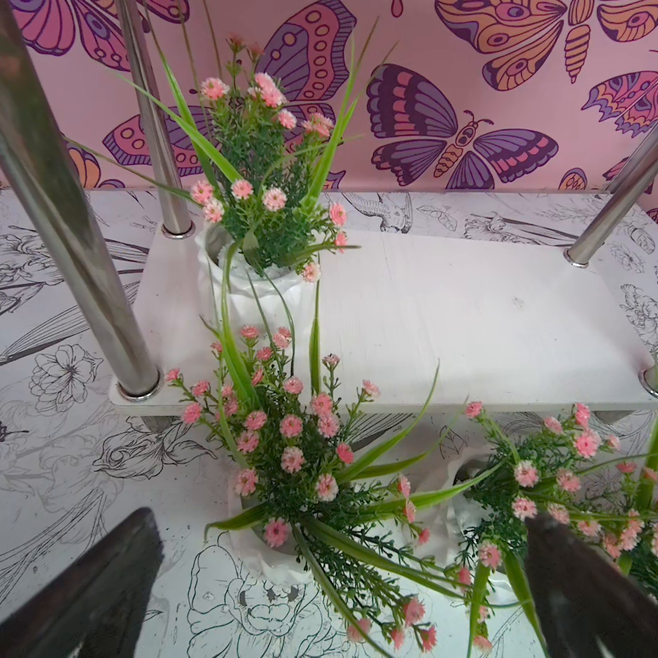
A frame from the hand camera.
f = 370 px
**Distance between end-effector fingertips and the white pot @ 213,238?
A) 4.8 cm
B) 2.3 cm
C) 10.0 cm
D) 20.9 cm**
D

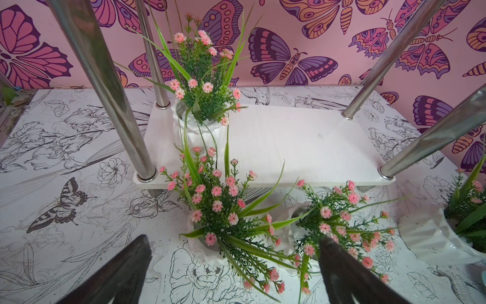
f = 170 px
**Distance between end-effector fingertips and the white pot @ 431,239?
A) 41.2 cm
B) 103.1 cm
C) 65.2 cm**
A

